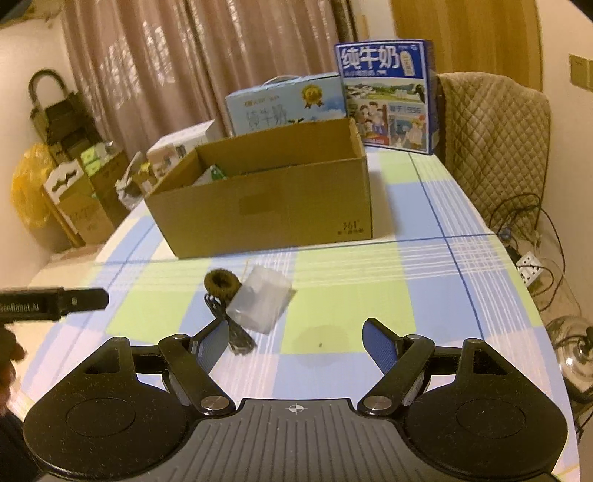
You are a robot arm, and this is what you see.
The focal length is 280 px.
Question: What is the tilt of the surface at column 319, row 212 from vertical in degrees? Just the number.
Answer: 2

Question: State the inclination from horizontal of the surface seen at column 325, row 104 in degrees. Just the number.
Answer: 90

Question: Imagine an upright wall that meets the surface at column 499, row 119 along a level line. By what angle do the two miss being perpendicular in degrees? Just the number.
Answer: 81

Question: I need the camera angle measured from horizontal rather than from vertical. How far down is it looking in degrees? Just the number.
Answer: 37

